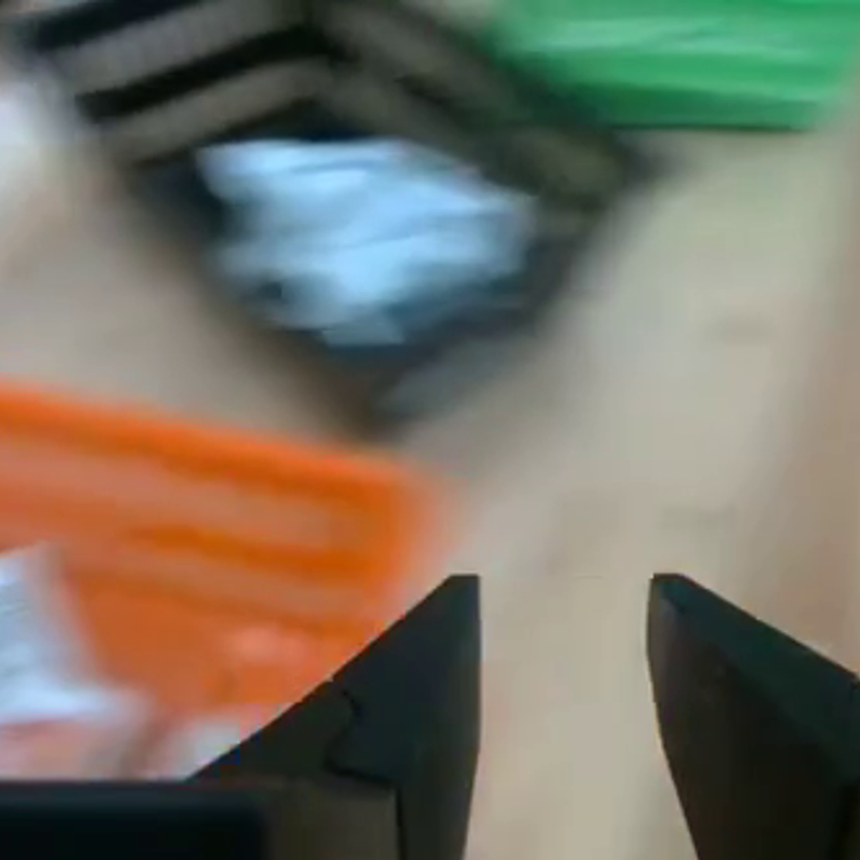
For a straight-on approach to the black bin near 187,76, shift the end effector 11 cm left and 8 cm up.
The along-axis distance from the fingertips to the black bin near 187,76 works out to 19 cm.
